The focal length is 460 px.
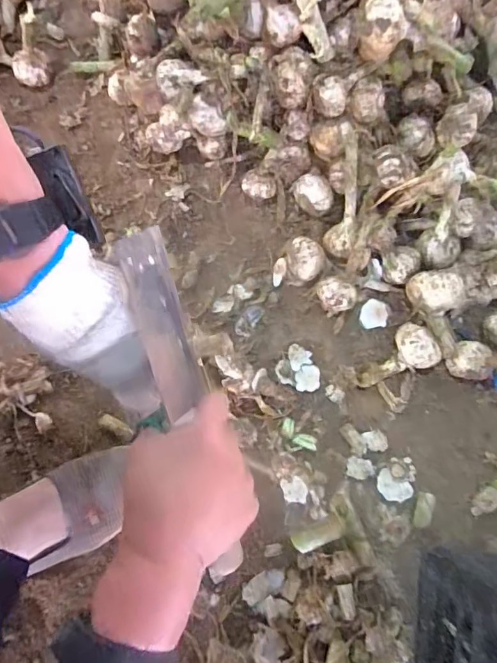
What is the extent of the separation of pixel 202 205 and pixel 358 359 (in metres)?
0.284

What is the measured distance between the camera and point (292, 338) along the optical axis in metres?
0.554

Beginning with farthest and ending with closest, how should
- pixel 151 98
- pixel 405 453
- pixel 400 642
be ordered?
pixel 151 98, pixel 405 453, pixel 400 642

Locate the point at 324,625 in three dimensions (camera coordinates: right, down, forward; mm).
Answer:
(76, 292, 452)

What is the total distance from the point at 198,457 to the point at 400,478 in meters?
0.312

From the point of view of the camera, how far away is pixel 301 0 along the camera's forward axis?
0.437 m

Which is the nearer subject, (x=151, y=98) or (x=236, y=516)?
(x=236, y=516)

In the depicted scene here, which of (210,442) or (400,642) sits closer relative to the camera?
(210,442)

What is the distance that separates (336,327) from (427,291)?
0.361 feet

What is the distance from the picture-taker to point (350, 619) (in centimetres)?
45.1

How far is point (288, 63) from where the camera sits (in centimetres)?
48.2

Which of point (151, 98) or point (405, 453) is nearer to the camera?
point (405, 453)

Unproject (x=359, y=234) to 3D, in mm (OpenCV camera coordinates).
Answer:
(129, -113, 529)

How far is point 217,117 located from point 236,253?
0.529 ft

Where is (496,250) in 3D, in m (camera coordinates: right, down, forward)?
(0.298, -0.098, 0.548)

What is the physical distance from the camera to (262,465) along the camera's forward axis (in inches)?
19.91

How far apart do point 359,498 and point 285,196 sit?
377mm

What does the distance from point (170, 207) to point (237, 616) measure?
19.04 inches

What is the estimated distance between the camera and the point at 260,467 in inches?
19.91

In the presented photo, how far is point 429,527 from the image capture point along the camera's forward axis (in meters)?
0.501

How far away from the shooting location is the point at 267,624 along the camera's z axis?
1.502ft

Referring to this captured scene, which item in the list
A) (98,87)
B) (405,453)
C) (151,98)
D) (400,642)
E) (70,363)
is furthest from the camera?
(98,87)

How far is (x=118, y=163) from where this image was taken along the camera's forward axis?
2.071 ft
